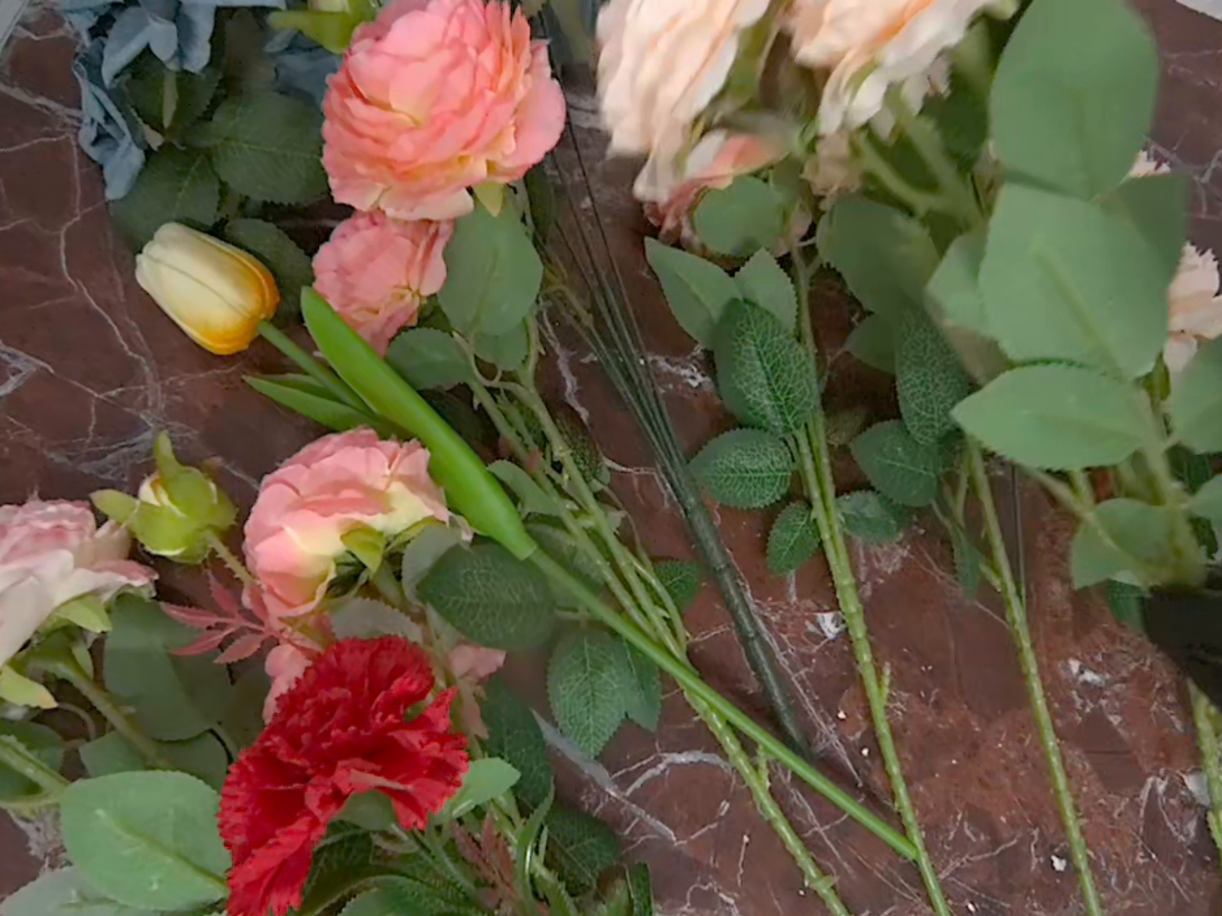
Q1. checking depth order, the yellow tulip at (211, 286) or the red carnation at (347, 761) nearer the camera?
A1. The red carnation.

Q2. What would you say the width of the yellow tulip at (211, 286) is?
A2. 31 millimeters.

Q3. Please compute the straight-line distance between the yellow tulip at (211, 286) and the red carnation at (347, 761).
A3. 159 millimeters.

